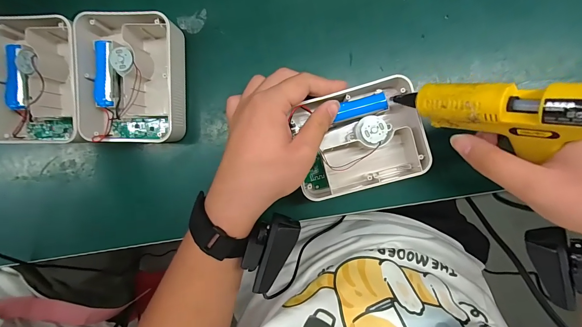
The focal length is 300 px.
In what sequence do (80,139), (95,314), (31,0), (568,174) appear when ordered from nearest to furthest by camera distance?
1. (568,174)
2. (80,139)
3. (31,0)
4. (95,314)

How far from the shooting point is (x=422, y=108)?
9.94 inches

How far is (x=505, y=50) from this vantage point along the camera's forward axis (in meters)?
0.31

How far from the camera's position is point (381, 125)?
0.938ft

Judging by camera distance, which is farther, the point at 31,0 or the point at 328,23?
the point at 31,0

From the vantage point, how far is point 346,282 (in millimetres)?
328

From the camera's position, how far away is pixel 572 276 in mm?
244

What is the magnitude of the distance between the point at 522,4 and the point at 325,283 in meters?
0.37

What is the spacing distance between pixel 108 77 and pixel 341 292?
335mm

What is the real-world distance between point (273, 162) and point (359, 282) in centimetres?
18.2

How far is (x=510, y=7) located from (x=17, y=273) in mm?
778

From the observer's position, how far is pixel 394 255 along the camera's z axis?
357mm

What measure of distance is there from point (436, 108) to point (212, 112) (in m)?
0.23

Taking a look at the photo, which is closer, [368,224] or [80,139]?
[80,139]

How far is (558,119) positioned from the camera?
0.19 metres

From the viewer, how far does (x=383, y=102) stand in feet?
0.97

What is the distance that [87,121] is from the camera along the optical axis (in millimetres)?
305

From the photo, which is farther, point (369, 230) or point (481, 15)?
point (369, 230)

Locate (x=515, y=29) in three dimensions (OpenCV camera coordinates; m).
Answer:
(0.237, -0.142, 0.312)

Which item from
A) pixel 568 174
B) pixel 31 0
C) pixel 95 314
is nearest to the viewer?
pixel 568 174

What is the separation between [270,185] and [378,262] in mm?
187

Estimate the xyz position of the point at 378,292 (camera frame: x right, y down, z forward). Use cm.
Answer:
(9.6, 14.0, 32.2)

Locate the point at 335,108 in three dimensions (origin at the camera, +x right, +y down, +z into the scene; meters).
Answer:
(0.044, -0.054, 0.289)
